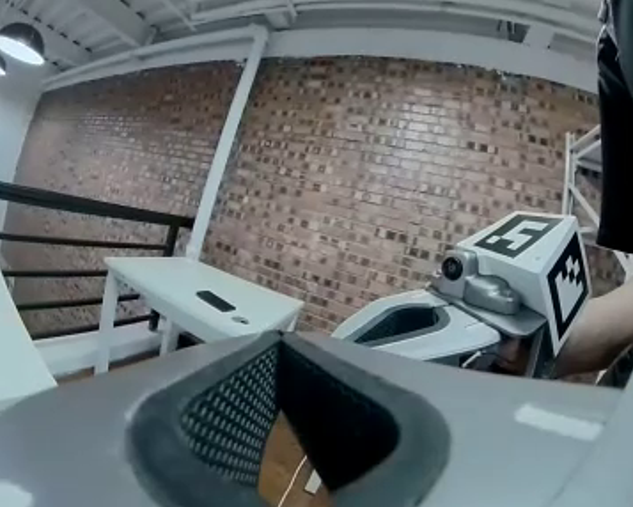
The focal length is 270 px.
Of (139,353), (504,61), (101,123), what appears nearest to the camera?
(504,61)

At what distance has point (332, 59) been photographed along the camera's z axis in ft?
5.20

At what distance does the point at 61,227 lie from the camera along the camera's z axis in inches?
98.44

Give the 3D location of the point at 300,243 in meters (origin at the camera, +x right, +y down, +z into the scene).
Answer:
(-0.098, -0.059, 1.665)

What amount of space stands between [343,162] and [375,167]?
0.20m

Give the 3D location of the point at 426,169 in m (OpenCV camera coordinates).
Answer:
(0.644, -0.467, 1.460)

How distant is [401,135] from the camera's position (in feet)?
4.88

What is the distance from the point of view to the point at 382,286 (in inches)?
60.65

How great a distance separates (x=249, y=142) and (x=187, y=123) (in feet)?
2.38

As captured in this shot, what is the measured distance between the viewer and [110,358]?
1.38m

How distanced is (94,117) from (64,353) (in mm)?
2932

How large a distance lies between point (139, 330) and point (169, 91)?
7.123 ft

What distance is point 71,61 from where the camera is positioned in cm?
240.9

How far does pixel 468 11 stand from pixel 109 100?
3709 millimetres

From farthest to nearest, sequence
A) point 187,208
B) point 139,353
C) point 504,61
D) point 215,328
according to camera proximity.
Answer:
1. point 187,208
2. point 139,353
3. point 504,61
4. point 215,328

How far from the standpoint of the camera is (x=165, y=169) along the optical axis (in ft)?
6.57

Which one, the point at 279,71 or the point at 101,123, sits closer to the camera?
the point at 279,71

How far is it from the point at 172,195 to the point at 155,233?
1.213ft

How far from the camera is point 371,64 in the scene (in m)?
1.51

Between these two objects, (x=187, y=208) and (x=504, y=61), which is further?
(x=187, y=208)

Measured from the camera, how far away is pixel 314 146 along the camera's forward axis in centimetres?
163.2

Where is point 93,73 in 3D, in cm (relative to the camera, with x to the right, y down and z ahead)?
(-313.0, -244.8, 244.1)

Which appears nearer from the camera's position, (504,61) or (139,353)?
(504,61)
